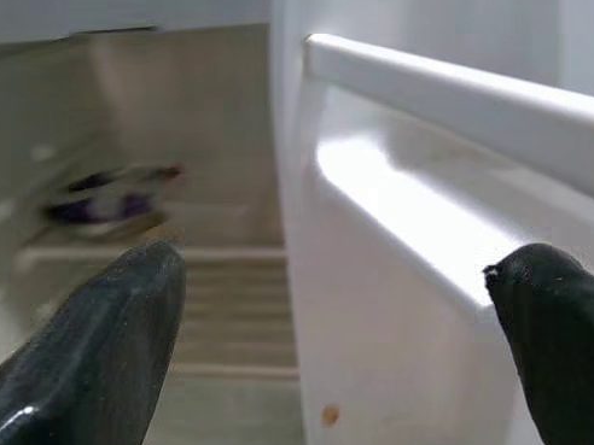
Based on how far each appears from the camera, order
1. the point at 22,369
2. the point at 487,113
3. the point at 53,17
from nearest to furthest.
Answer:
1. the point at 22,369
2. the point at 487,113
3. the point at 53,17

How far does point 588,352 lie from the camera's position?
2.72 inches

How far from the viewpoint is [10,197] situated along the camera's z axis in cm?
46.9

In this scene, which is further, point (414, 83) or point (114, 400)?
point (414, 83)

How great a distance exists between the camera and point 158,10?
359 mm

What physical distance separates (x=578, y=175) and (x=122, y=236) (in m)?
0.428

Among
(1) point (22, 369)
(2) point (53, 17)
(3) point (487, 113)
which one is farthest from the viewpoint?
(2) point (53, 17)

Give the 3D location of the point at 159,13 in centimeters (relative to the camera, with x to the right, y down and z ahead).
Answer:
(-10.0, -15.2, 36.1)

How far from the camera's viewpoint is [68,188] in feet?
1.806

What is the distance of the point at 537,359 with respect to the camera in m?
0.084

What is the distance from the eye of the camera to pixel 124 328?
0.225 feet

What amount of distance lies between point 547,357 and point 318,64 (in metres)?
0.161

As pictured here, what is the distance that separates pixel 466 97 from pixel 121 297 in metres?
0.120

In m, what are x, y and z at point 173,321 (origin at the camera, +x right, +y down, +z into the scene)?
(-0.024, 0.019, 0.093)

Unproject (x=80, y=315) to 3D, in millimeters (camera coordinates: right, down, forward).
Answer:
(-30, 13, 67)

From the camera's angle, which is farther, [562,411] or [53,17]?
[53,17]

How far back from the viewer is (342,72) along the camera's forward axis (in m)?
0.202

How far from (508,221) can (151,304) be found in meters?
0.112

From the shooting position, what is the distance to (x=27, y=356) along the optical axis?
61 mm

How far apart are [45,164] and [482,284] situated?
51.6 centimetres

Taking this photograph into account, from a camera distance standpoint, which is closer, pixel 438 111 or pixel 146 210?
pixel 438 111

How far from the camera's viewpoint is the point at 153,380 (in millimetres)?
83

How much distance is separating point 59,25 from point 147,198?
189 millimetres
